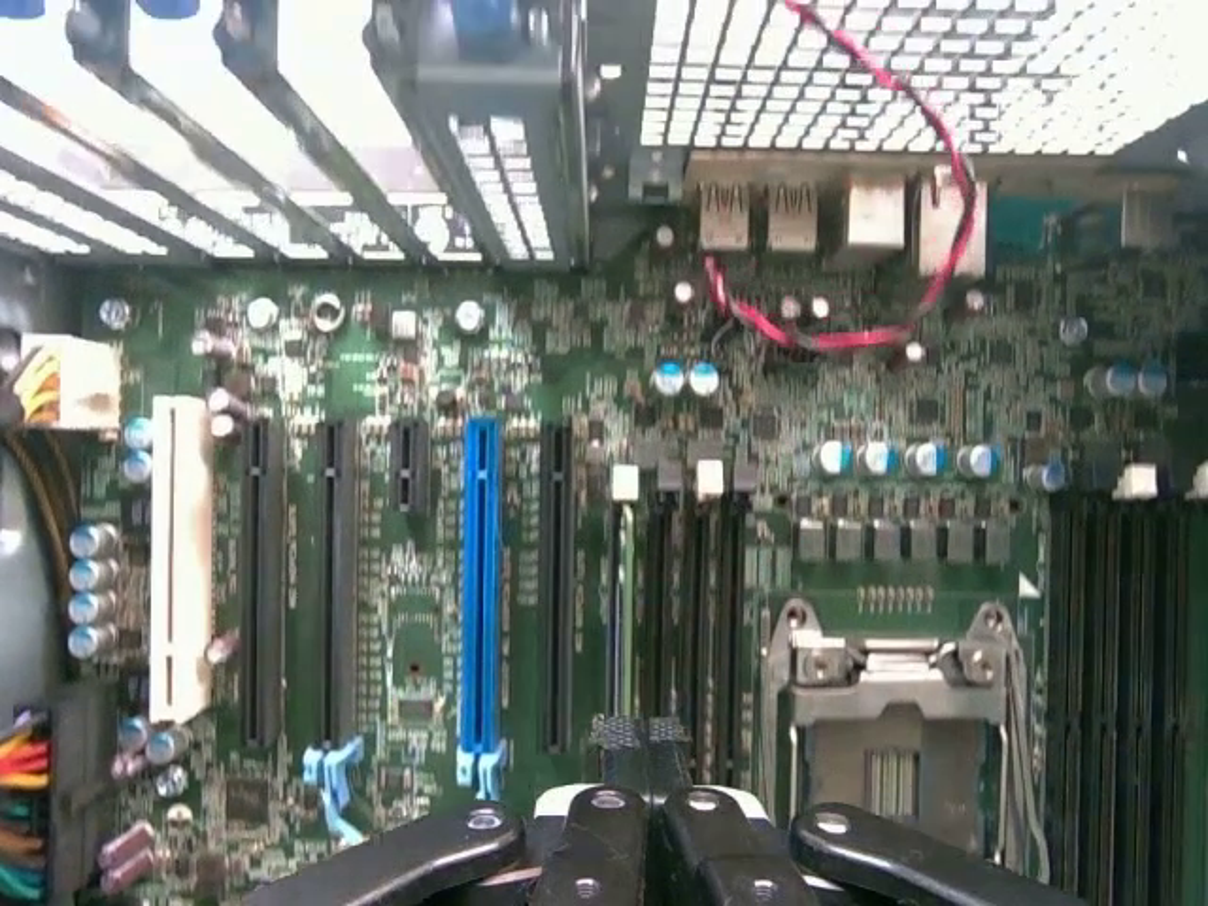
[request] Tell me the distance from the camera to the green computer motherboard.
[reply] About 209 millimetres
